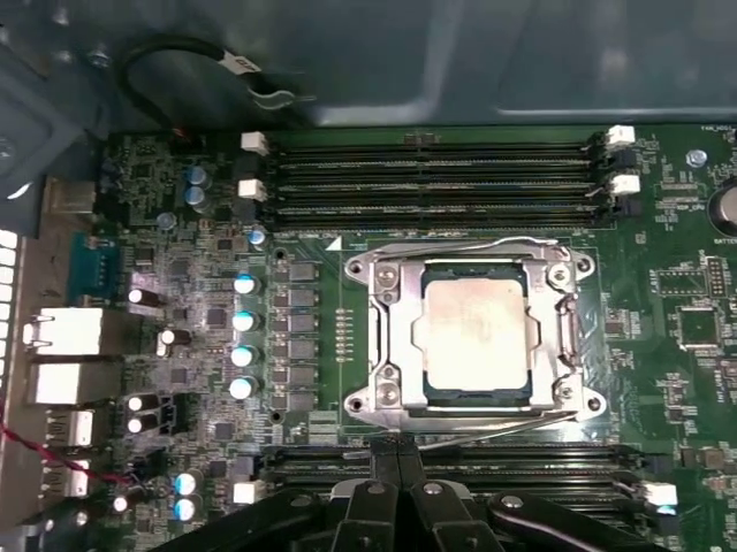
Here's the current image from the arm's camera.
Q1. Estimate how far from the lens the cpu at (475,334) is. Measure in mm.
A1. Approximately 177 millimetres

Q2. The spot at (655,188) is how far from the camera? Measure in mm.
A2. Approximately 193 millimetres

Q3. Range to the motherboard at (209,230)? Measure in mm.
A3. Approximately 195 millimetres

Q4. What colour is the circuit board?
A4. Dark green

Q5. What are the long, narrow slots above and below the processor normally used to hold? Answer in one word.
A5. Memory

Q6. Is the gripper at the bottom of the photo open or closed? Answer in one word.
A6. Closed

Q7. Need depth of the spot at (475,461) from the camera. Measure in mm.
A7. Approximately 175 millimetres

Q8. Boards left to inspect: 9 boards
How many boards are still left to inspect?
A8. 9 boards

